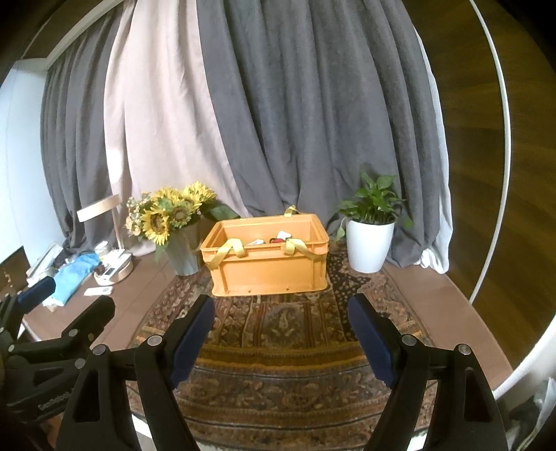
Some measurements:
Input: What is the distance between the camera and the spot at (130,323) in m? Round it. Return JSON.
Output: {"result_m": 0.41}
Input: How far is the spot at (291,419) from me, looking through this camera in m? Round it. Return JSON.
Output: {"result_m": 0.23}
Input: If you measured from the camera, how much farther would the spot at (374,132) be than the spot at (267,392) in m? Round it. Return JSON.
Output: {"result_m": 0.22}
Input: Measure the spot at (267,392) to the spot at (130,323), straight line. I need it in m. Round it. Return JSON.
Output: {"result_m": 0.38}
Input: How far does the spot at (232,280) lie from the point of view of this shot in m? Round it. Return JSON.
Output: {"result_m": 0.50}
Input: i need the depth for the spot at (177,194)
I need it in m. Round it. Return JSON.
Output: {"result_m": 0.53}
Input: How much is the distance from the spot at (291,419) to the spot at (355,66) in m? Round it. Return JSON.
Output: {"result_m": 0.79}
